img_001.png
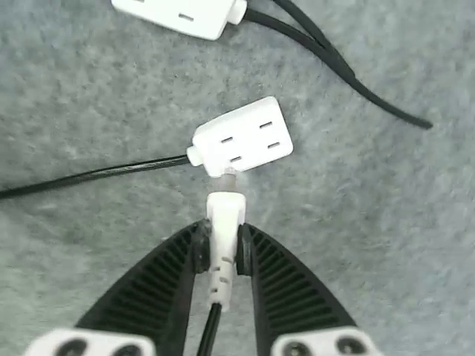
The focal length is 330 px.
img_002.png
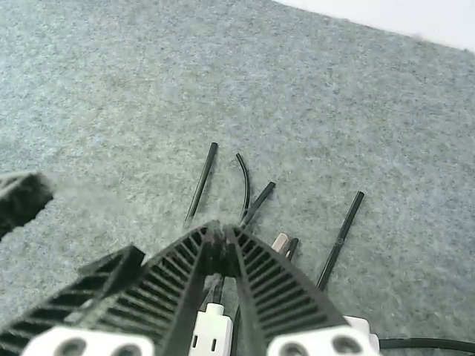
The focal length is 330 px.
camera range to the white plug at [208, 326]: 8.3 inches
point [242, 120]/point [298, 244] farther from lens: Point [242, 120]
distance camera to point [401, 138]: 10.8 inches
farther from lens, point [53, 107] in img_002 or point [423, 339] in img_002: Point [53, 107] in img_002
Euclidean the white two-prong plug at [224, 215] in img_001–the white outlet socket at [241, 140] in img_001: 2.6 inches
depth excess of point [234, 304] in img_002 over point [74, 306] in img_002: 6.0 inches
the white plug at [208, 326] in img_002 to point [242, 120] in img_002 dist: 7.0 inches
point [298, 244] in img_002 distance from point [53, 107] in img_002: 11.6 inches
